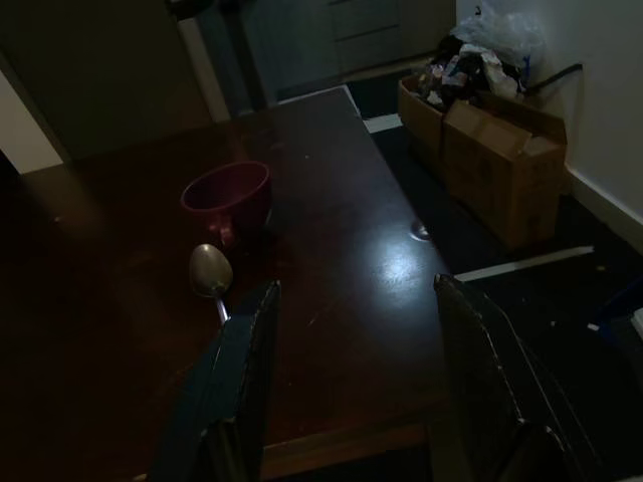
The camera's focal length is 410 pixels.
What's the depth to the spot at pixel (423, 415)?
246 millimetres

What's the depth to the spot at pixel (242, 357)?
76 millimetres

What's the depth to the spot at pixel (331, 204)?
464 millimetres

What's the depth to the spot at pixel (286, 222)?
453 millimetres

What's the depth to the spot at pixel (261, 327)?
88 millimetres

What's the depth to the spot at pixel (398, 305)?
319 millimetres

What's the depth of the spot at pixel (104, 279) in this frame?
446 millimetres

